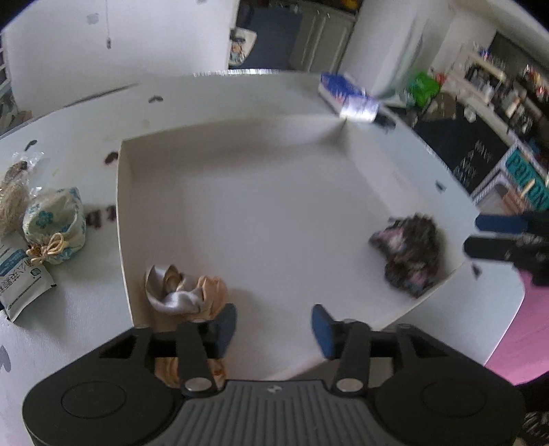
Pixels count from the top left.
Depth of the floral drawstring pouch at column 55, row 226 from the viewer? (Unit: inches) 7.2 inches
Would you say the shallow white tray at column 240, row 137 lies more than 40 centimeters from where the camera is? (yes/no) No
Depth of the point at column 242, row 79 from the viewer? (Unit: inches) 18.1 inches
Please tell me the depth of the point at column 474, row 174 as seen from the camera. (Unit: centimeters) 111.1 centimeters
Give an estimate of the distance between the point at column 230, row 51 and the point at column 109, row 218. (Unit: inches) 52.3 inches
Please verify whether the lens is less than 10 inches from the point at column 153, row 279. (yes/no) Yes
